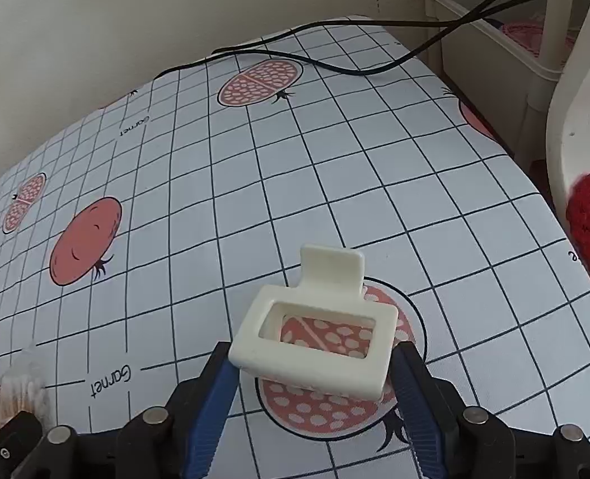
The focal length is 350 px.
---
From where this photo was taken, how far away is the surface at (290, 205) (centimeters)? 17.6
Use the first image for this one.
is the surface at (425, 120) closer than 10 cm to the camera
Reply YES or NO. NO.
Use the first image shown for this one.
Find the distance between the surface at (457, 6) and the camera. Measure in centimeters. 25.6
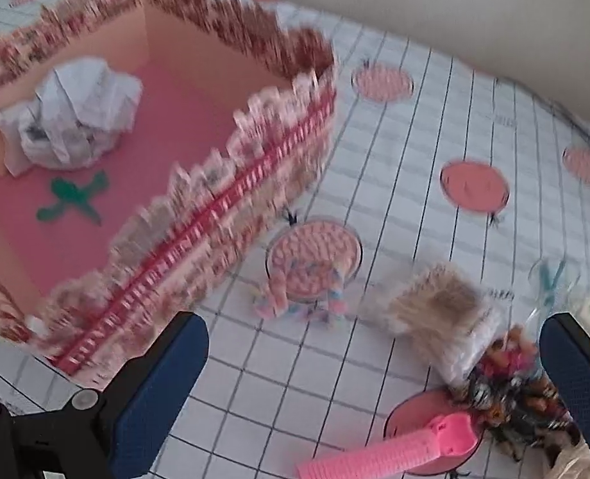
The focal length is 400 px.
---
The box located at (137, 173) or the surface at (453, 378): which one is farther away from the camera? box located at (137, 173)
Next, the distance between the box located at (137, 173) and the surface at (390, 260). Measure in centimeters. 21.2
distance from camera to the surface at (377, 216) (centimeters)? 30.7
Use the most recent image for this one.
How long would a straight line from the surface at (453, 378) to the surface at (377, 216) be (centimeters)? 14.3
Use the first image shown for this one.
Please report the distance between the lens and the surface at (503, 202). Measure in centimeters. 14.9
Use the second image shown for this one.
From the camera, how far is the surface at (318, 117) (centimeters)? 24.1
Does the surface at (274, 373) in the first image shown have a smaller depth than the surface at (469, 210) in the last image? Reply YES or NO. YES.
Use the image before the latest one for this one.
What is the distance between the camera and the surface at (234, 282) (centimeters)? 15.9
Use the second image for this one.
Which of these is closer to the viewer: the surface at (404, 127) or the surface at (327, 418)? surface at (327, 418)
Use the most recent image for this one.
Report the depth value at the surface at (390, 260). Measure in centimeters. 29.0
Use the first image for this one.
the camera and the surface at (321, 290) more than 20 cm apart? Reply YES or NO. NO.
